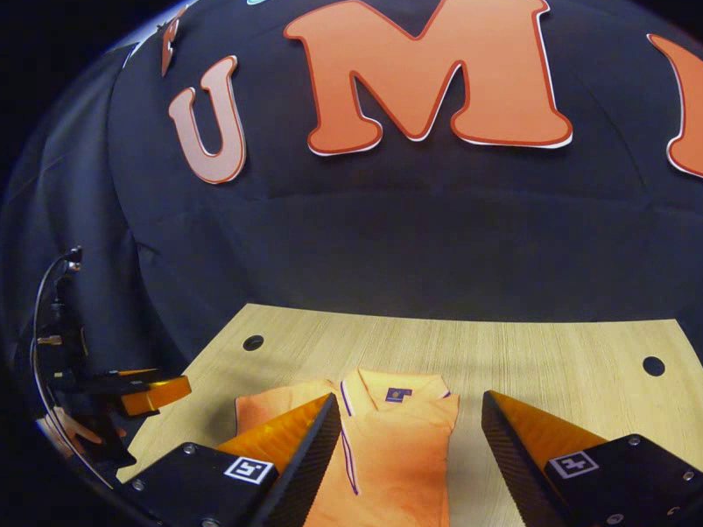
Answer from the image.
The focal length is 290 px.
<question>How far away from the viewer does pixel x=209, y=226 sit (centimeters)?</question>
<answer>Close to 64 cm.</answer>
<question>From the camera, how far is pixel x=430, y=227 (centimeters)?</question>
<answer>Roughly 42 cm.</answer>
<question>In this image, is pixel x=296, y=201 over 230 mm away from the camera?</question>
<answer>yes</answer>
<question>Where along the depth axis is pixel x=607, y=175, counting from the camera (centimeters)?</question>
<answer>Looks like 23 cm.</answer>
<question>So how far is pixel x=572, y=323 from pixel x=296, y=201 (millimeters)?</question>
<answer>Approximately 596 mm.</answer>
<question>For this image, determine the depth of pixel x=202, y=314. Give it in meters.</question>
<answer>Its depth is about 0.75 m.</answer>
